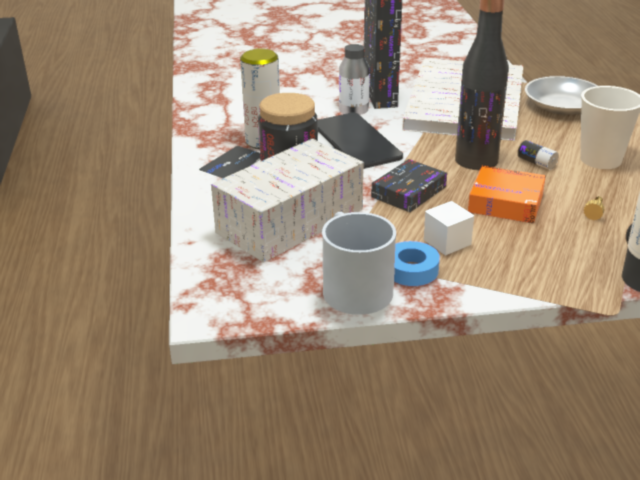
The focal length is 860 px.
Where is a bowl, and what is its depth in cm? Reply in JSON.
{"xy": [558, 94], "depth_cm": 136.5}
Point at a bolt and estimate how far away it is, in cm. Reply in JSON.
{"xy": [594, 208], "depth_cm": 105.2}
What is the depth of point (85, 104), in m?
3.151
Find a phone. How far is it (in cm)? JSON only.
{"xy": [358, 140], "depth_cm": 123.4}
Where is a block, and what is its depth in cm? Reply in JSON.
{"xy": [448, 228], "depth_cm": 98.2}
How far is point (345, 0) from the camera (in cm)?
178.8
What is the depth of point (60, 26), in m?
3.859
